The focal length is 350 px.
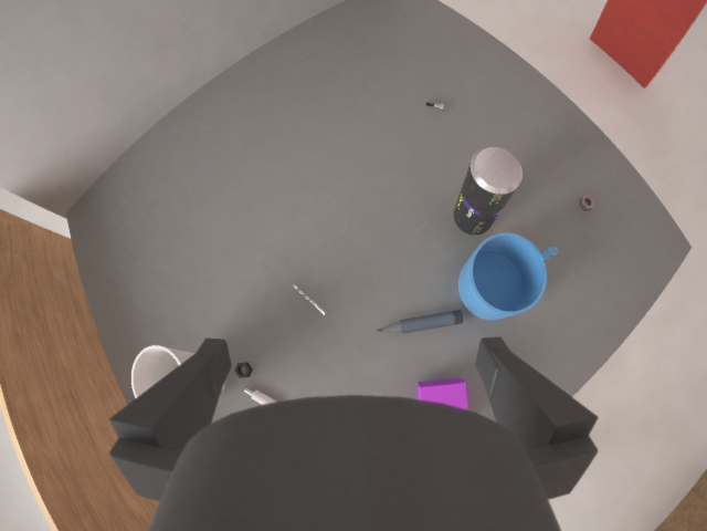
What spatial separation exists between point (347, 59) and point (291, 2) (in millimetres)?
171

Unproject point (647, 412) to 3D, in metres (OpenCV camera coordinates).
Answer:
(1.012, 0.503, 0.812)

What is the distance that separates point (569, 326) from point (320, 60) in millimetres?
565

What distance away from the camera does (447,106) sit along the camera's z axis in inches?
18.60

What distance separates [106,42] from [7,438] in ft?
7.473

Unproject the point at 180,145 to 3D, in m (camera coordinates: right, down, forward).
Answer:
(-0.300, -0.208, 0.527)

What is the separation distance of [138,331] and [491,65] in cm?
71.1

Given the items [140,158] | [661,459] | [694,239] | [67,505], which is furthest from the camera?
[694,239]

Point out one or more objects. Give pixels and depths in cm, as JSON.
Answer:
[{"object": "nut", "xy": [240, 372], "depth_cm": 41.9}, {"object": "block", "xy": [444, 392], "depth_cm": 33.9}, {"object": "can", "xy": [486, 189], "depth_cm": 30.1}, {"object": "mug", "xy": [504, 277], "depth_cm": 40.3}, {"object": "plug", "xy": [259, 396], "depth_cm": 40.1}, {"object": "marker", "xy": [424, 322], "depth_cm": 39.2}]

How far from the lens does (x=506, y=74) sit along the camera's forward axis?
0.475 m

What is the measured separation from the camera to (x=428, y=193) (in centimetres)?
44.5

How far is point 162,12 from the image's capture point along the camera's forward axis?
0.381 m

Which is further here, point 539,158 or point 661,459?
point 661,459

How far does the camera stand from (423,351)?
0.401 meters

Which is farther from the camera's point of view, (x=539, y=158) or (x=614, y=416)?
(x=614, y=416)

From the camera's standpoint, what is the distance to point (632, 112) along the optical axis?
1058 mm

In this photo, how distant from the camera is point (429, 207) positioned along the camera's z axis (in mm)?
440

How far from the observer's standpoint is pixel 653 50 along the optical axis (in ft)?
2.913
